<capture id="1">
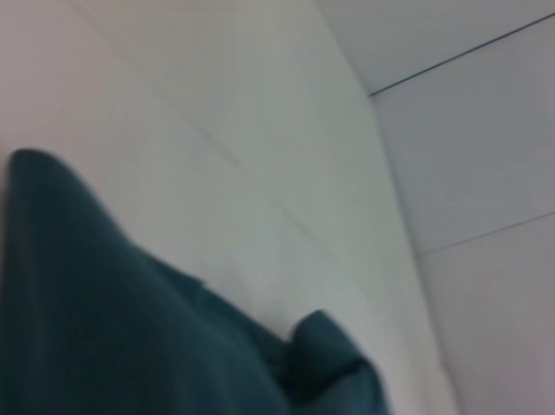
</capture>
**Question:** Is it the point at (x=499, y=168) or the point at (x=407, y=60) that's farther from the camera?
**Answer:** The point at (x=407, y=60).

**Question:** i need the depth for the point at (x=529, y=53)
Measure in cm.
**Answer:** 100.3 cm.

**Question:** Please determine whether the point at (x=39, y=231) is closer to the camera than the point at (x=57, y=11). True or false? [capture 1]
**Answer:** True.

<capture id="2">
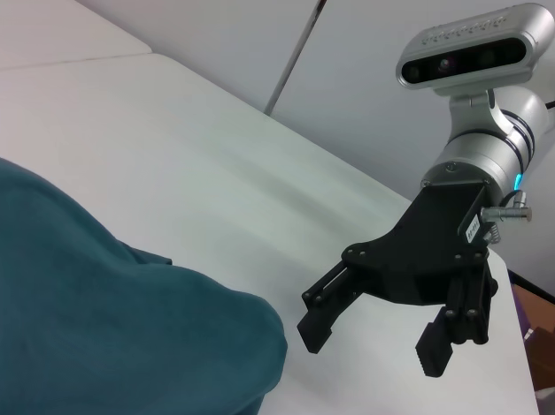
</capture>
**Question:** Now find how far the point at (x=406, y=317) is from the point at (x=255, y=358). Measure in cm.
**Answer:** 23.9 cm.

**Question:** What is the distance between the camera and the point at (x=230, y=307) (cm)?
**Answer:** 30.6 cm.

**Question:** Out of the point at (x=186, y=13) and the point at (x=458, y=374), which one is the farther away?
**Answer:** The point at (x=186, y=13).

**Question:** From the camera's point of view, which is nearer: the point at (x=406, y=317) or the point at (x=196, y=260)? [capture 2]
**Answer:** The point at (x=196, y=260).

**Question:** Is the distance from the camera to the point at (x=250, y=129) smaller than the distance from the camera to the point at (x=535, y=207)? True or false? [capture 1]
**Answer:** True.

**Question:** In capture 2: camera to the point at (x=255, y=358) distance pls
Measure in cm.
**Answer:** 29.7 cm.

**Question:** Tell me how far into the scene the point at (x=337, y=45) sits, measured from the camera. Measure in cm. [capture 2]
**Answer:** 76.5 cm.

